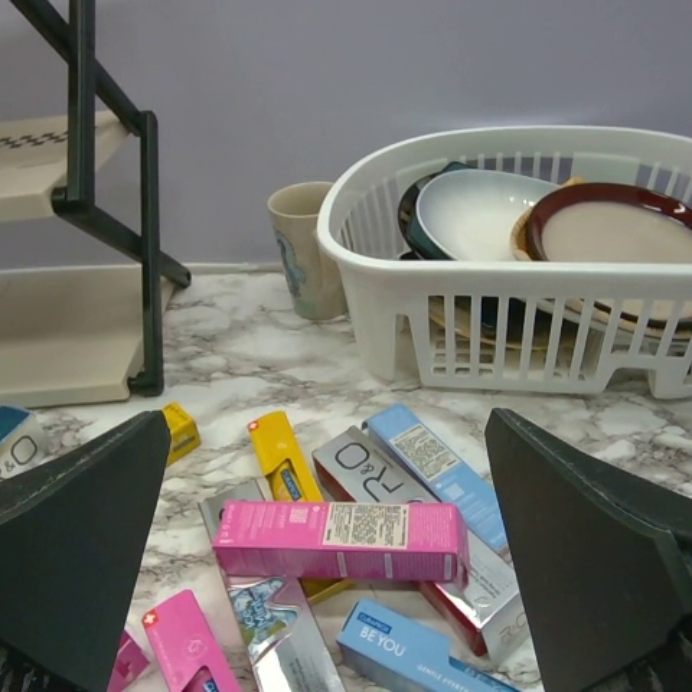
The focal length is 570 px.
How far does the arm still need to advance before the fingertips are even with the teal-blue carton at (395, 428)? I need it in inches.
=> 7.1
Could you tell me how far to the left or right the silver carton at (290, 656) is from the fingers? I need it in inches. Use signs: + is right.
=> -1.1
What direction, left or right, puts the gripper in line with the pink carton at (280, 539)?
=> left
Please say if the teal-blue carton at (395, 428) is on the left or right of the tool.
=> right
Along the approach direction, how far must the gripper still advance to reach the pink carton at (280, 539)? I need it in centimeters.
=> 6.2
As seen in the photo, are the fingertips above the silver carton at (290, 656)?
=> yes
